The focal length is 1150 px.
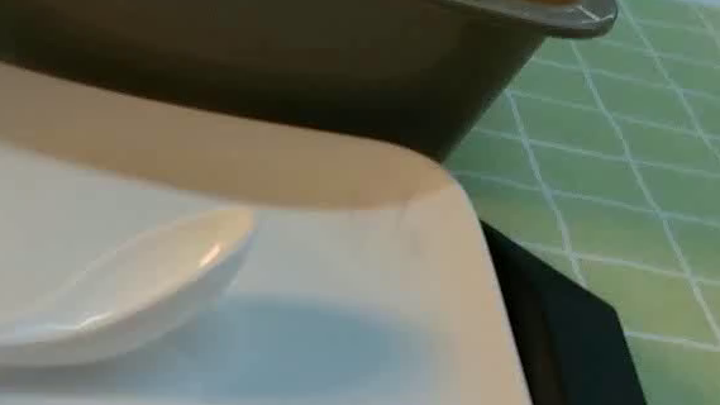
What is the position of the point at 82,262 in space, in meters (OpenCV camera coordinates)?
(-0.081, 0.017, 0.329)

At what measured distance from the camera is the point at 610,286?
415 mm

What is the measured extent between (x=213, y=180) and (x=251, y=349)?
78 millimetres

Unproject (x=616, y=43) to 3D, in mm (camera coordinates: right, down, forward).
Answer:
(130, -81, 605)

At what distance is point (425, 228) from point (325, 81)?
6.1cm

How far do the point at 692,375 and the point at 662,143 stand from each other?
0.16m

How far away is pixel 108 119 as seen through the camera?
378mm

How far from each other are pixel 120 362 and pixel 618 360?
0.471ft

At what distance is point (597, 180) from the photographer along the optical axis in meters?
0.48

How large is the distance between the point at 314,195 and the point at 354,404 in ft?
0.29

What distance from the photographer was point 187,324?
1.053 ft

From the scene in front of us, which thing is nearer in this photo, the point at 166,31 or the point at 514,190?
the point at 166,31

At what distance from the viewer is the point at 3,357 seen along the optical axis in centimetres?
28.9

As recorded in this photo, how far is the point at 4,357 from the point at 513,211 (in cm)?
21.3

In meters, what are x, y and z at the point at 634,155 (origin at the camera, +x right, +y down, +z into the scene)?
(0.117, -0.020, 0.507)

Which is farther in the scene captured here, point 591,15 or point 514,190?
point 514,190

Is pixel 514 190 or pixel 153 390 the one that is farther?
pixel 514 190

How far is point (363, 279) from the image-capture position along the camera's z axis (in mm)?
361

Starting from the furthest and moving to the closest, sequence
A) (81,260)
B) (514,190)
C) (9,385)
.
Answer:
1. (514,190)
2. (81,260)
3. (9,385)

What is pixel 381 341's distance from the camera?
1.116ft

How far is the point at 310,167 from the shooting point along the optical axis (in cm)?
38.6

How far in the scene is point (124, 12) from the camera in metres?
0.37

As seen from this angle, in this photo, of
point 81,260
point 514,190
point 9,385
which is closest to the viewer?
point 9,385
